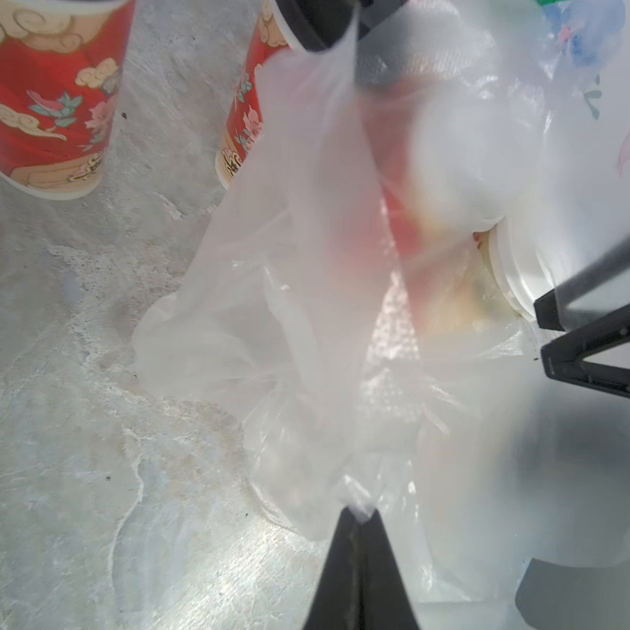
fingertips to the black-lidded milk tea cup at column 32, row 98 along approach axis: 11.8 cm
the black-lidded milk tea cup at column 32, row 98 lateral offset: 14.7 cm left
